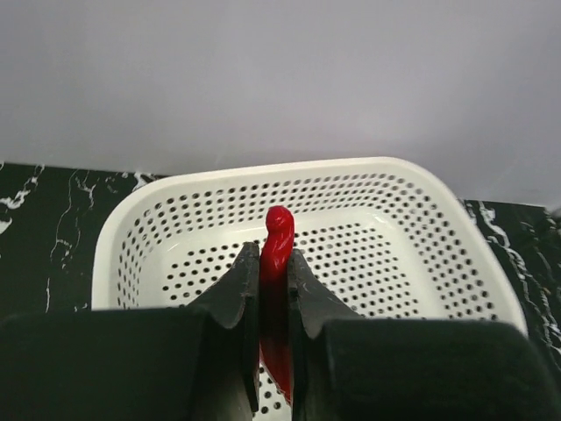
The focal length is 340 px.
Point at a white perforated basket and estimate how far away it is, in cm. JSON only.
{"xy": [394, 228], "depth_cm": 42.3}
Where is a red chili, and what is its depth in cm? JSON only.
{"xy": [277, 237], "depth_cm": 13.0}
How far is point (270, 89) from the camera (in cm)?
31.3
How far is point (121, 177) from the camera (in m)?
0.390
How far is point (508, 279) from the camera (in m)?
0.442
